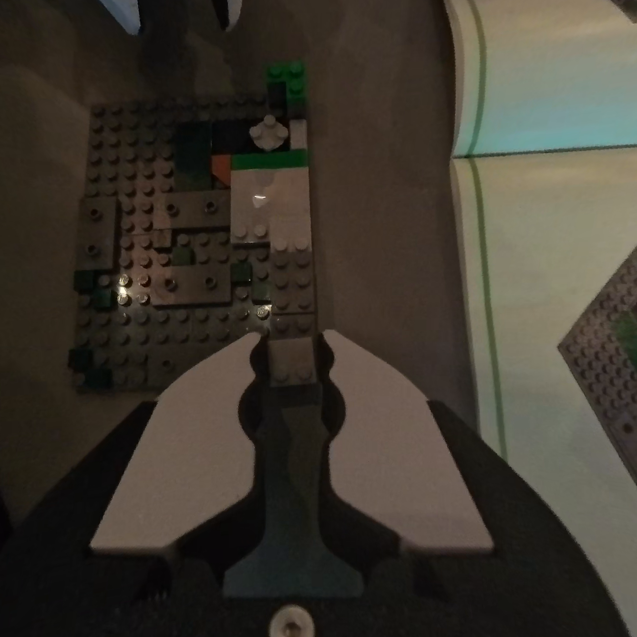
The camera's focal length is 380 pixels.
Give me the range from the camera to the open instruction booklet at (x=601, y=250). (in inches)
about 6.3in

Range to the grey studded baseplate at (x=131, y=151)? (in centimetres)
about 16.9cm

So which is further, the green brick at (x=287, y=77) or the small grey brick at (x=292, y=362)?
the green brick

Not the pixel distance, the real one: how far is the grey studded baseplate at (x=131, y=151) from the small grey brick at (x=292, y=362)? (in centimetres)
about 11.8cm

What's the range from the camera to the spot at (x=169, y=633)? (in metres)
about 0.043m

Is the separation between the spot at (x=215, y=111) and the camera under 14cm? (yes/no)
no

